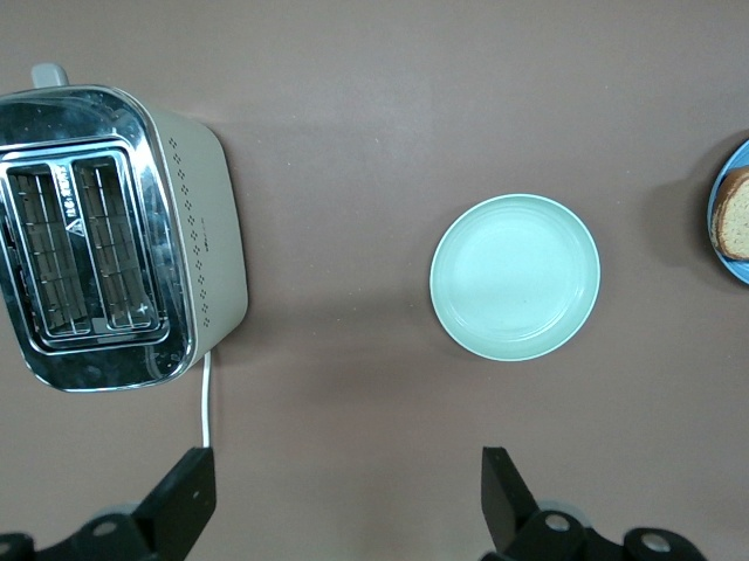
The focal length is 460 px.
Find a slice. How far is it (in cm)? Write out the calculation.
Location: (729, 230)
Opposite edges: (729, 172), (729, 257)
Size in the image = 257 - 172 = 85 px
True size ≈ 9.6 cm
Depth = focal length * true size / size in the image = 460 * 9.6 / 85 = 52.0 cm
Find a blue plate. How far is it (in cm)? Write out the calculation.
Location: (516, 265)
Opposite edges: (431, 277), (599, 277)
Size in the image = 599 - 431 = 168 px
True size ≈ 19.9 cm
Depth = focal length * true size / size in the image = 460 * 19.9 / 168 = 54.5 cm
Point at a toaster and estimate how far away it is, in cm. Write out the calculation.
Location: (123, 279)
Opposite edges: (124, 91), (124, 388)
Size in the image = 388 - 91 = 297 px
True size ≈ 24.2 cm
Depth = focal length * true size / size in the image = 460 * 24.2 / 297 = 37.5 cm
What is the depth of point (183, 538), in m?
0.127
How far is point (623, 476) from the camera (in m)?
0.599
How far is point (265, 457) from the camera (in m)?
0.597
